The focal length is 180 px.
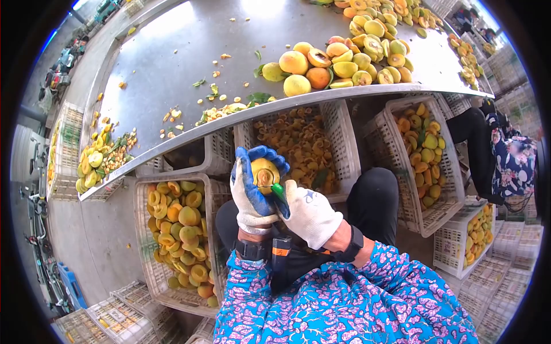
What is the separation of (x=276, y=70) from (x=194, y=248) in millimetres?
579

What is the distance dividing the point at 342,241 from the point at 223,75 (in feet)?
1.564

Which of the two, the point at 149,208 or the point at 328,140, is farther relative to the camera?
the point at 328,140

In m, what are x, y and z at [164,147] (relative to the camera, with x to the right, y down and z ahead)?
(-0.272, -0.081, 0.347)

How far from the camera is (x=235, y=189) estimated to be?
0.897 ft

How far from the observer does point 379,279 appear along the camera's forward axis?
0.230 meters

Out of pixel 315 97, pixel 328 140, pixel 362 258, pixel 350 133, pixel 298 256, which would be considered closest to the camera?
pixel 362 258

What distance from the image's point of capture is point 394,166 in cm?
59.5

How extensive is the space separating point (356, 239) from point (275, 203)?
14.8 centimetres

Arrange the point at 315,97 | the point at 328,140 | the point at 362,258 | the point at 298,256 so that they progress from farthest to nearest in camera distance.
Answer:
the point at 328,140 > the point at 298,256 > the point at 315,97 > the point at 362,258

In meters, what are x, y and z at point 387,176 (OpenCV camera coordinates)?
(0.233, -0.012, 0.329)

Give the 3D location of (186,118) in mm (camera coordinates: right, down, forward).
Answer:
(-244, -166, 394)

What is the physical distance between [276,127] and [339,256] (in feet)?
2.134

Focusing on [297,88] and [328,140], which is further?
[328,140]

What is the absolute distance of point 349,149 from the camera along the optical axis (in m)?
0.518

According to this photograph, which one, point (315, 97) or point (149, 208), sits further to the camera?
point (149, 208)

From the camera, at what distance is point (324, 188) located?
677mm

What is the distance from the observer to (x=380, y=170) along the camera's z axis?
352mm

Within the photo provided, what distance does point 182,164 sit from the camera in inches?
28.12

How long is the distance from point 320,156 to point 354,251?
0.497m

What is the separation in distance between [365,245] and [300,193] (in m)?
0.140

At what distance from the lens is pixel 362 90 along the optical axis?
1.088 ft

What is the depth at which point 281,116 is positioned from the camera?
0.789 m
